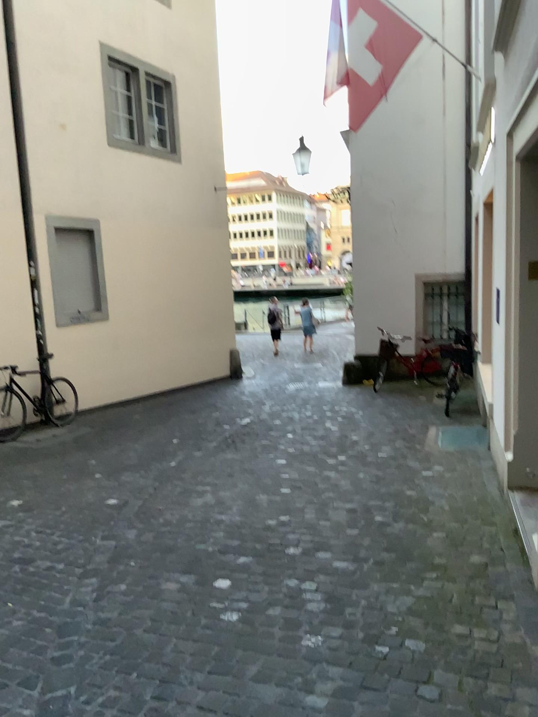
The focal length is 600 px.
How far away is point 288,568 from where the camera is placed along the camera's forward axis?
3.17 m

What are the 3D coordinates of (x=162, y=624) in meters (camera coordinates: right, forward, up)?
(-0.48, 2.69, -1.24)

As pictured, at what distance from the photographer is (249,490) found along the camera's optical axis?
4.59 metres

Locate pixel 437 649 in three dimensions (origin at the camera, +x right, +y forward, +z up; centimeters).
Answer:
(67, 234, -118)

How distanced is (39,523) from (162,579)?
4.68ft

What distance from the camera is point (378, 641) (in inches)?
95.2

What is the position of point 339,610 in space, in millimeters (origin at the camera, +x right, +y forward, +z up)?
(322, 2686, -1174)

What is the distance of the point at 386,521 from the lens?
380 cm

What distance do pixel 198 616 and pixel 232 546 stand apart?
2.66ft

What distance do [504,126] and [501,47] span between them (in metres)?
0.48

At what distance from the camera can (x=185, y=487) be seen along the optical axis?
475 centimetres

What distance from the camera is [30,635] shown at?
270 centimetres

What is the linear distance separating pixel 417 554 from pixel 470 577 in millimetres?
357

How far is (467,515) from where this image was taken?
3.81 meters

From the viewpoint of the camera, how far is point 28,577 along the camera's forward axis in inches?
131

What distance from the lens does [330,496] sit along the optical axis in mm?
4359
